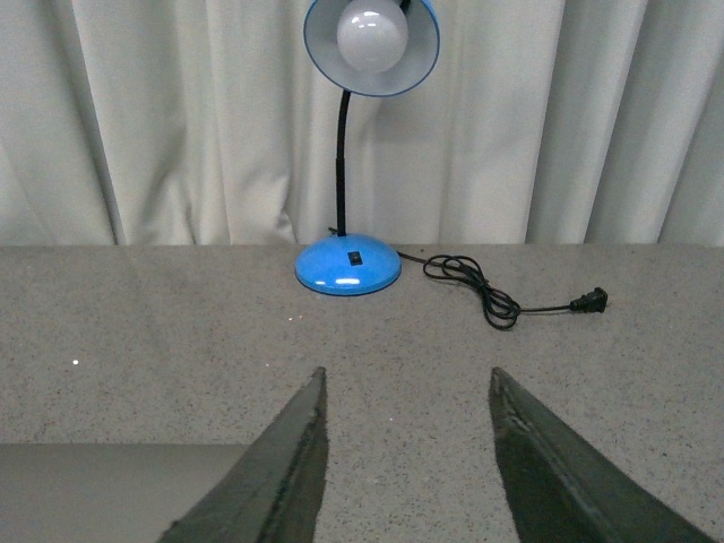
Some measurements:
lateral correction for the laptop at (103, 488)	Left.
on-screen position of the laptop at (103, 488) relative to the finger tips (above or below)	Below.
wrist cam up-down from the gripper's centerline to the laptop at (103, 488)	Down by 229 millimeters.
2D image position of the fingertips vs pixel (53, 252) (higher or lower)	Lower.
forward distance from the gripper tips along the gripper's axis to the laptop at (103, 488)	129 millimeters.
